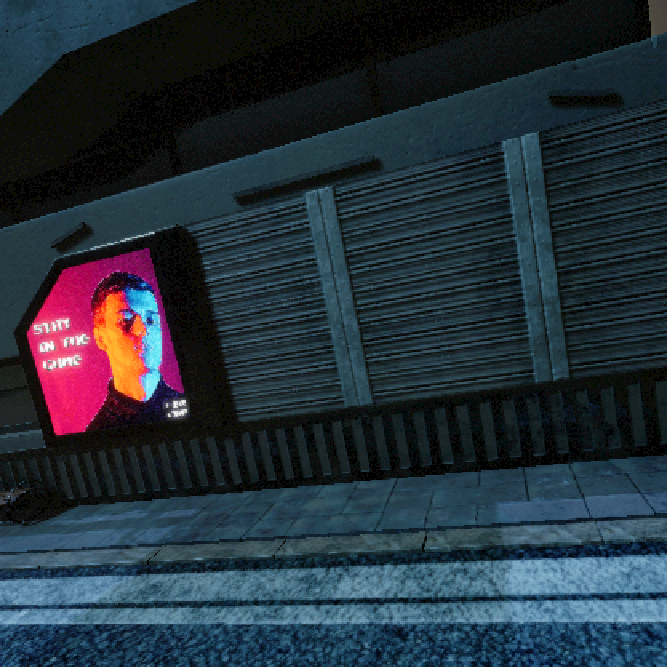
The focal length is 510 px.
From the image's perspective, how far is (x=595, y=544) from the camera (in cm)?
336

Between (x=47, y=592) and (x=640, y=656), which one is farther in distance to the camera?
(x=47, y=592)

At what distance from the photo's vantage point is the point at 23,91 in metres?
6.04

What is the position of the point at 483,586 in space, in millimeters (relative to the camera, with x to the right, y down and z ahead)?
(969, 1629, 3126)

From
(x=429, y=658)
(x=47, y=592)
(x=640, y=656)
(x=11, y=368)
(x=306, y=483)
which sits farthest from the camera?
(x=11, y=368)

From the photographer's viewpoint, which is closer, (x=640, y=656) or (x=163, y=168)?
(x=640, y=656)

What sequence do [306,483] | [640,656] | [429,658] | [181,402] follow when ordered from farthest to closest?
1. [181,402]
2. [306,483]
3. [429,658]
4. [640,656]

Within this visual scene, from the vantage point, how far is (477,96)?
15.3 ft

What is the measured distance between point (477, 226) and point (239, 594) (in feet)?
12.1

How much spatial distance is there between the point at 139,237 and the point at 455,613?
15.7ft

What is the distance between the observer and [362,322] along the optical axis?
514cm

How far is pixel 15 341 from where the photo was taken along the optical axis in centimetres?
651

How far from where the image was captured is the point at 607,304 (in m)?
4.48

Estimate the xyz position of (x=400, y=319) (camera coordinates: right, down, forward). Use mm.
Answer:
(666, -124, 5025)

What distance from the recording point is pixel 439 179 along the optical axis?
479 centimetres

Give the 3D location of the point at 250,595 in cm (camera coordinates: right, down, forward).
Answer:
(-60, 191, 359)

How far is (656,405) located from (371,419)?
8.62ft

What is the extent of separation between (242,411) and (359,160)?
287 centimetres

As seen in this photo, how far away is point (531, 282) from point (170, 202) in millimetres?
3795

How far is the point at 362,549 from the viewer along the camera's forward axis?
12.8 ft

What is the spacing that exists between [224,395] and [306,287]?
5.06 ft

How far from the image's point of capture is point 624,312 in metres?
4.44

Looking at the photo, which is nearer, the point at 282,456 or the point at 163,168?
the point at 282,456
